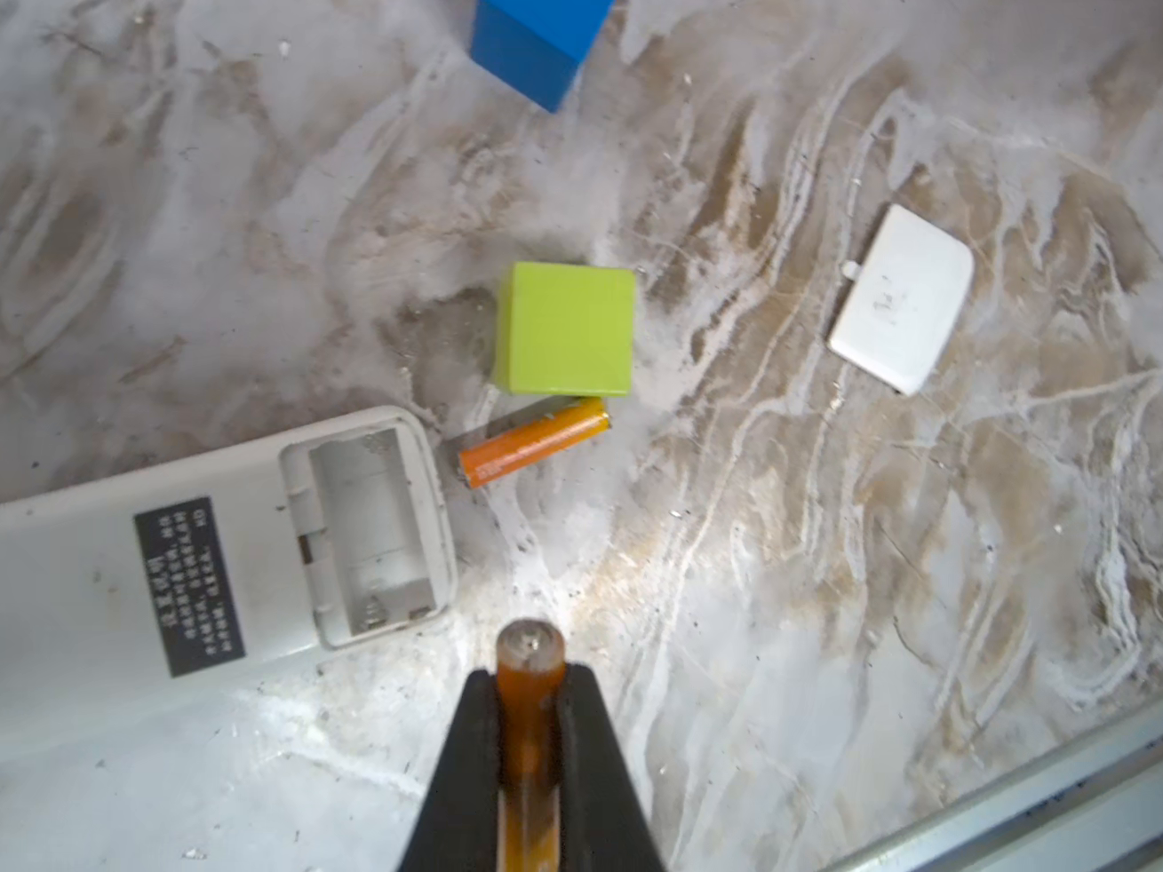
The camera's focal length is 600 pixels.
To get to the green cube near (565, 307), must the black sticker move right or left in the picture? Format: JSON
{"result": "right"}
In terms of the image's left and right, which way does the black sticker go to reach the orange battery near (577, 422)? Format: JSON
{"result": "right"}
With the gripper camera view in mind, would the black sticker be wider than 0.7 cm? Format: JSON
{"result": true}
